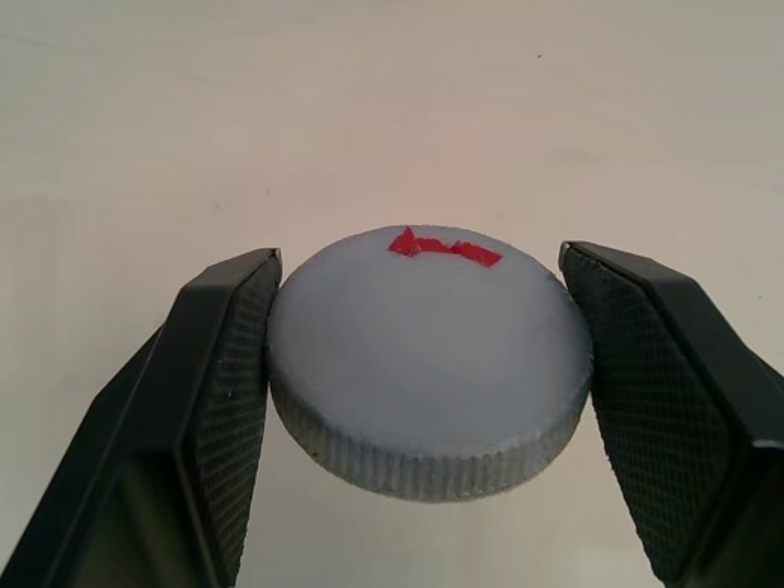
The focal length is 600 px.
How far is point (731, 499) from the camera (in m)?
0.059
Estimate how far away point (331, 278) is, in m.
0.091
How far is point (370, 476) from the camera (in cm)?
7.0
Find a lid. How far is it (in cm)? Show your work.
Position in the image: (428, 360)
Edges: (268, 364), (591, 364)
Size in pixels = 591 − 268 = 323 px
True size ≈ 4.5 cm
Distance from the camera = focal length × true size / size in pixels = 600 × 4.5 / 323 = 8.4 cm
